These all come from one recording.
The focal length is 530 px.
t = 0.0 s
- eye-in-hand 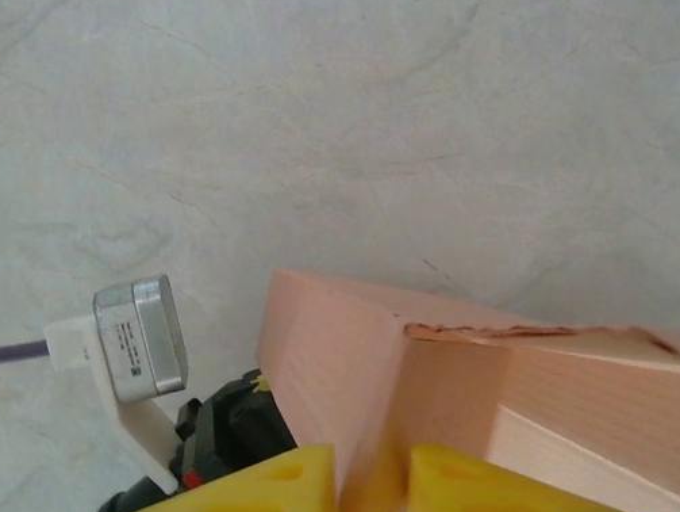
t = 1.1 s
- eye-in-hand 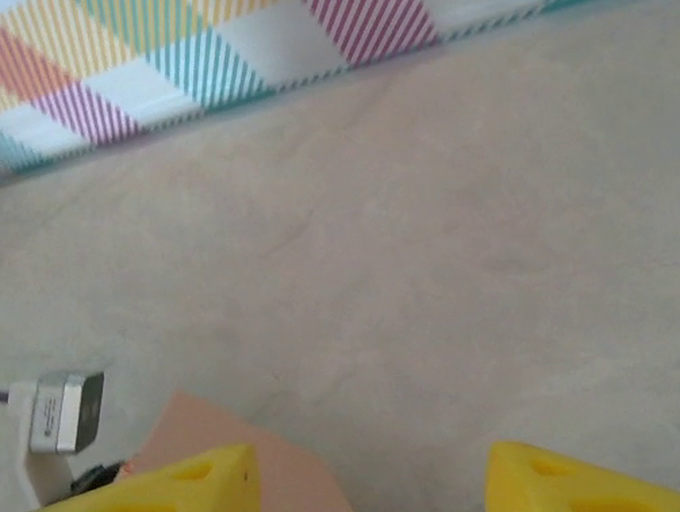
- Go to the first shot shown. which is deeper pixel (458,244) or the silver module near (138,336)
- pixel (458,244)
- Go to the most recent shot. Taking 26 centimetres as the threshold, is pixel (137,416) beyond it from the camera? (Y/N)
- Y
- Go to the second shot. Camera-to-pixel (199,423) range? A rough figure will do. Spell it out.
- twenty-nine centimetres
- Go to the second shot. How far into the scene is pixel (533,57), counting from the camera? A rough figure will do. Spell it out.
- thirty-nine centimetres
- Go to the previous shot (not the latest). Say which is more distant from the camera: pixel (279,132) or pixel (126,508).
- pixel (279,132)
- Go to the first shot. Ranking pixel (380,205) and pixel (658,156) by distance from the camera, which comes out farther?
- pixel (380,205)
